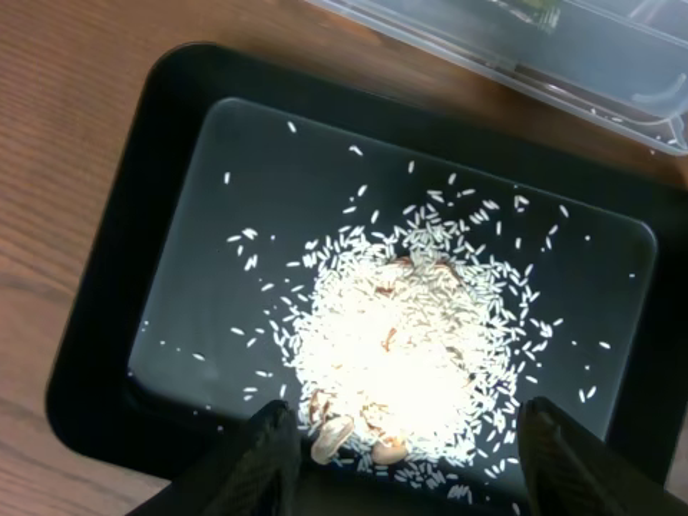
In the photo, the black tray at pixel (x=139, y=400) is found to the left of the gripper.
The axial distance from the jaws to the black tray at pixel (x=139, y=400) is 0.107 m.
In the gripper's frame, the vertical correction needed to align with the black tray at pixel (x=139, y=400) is 0.095 m down.
